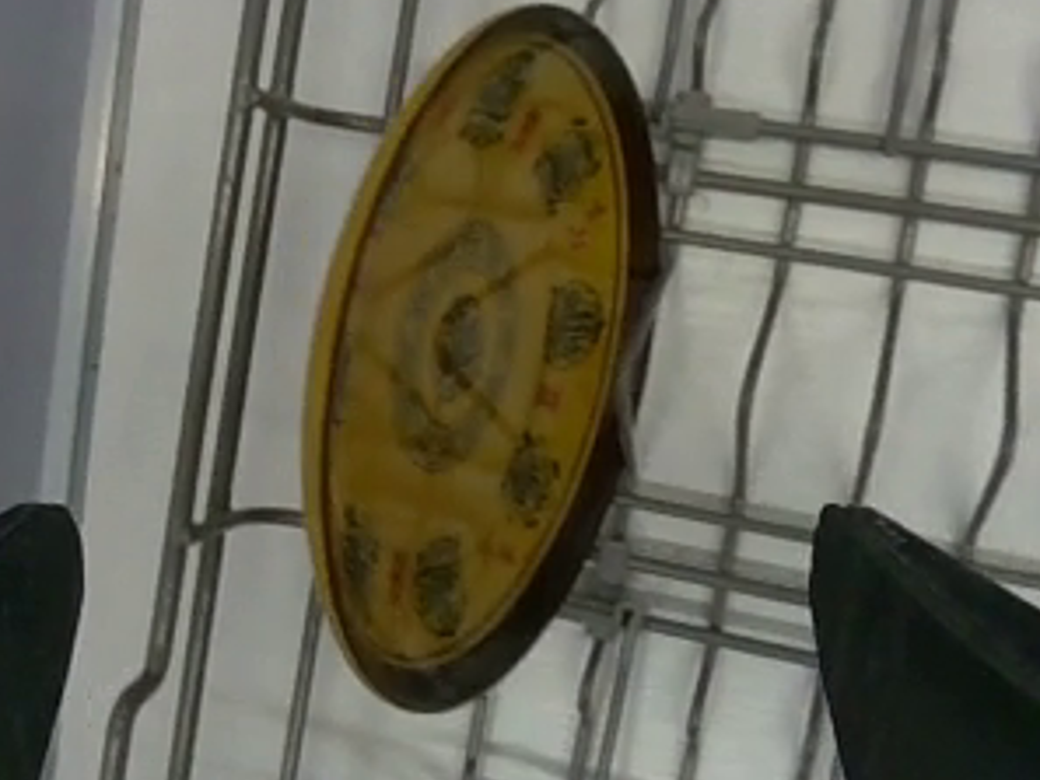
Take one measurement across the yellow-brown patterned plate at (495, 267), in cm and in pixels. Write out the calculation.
Real span: about 14.3 cm
Edge pixels: (409, 704), (544, 7)
Span in the image = sqrt((544 - 409)^2 + (704 - 7)^2) = 710 px
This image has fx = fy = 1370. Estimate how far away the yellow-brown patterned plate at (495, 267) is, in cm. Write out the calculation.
Distance = focal length * real span / span in the image = 1370 * 14.3 / 710 = 27.6 cm
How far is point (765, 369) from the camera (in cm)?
34.9
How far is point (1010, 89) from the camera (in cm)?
32.9
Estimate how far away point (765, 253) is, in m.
0.35
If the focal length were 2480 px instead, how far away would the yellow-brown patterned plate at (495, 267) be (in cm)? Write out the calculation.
Distance = focal length * real span / span in the image = 2480 * 14.3 / 710 = 49.9 cm
